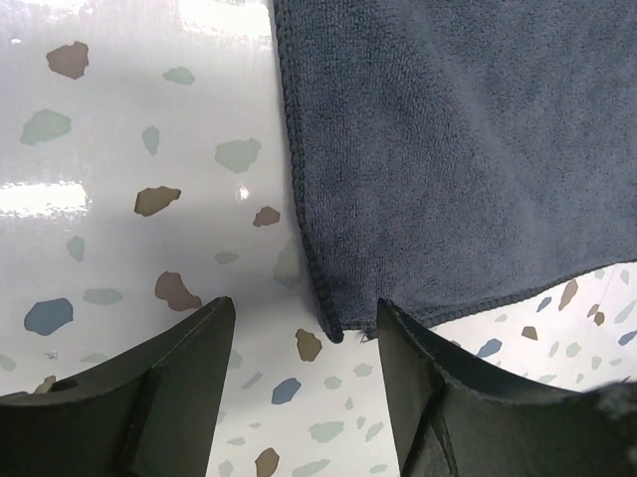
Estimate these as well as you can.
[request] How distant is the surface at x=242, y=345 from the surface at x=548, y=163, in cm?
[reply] 16 cm
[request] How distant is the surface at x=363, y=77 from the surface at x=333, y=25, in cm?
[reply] 2 cm
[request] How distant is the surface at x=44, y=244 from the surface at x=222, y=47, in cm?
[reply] 8 cm
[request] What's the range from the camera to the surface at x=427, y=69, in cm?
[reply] 13 cm
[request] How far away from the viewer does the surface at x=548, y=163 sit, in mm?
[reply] 174 mm
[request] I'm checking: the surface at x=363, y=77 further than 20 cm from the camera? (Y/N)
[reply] N
